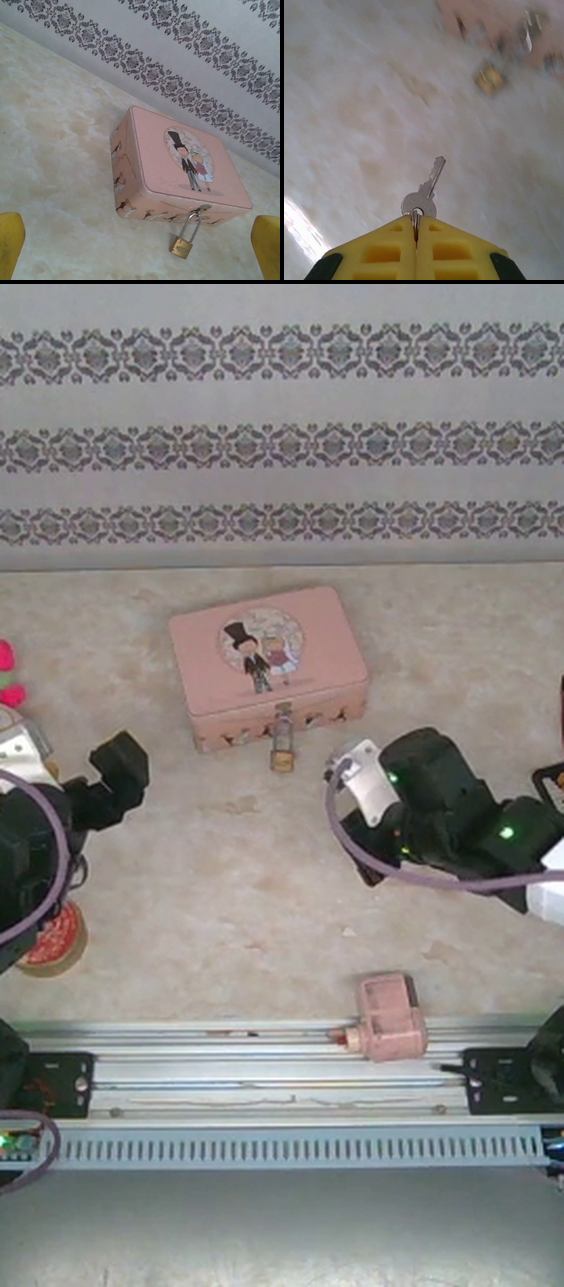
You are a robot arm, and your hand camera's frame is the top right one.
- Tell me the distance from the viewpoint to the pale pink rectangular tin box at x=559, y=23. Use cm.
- 21.5 centimeters.
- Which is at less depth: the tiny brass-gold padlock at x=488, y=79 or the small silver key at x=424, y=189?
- The small silver key.
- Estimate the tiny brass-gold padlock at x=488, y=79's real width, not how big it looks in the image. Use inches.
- 1.4 inches.
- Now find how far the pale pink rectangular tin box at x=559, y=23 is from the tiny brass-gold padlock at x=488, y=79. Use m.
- 0.081 meters.
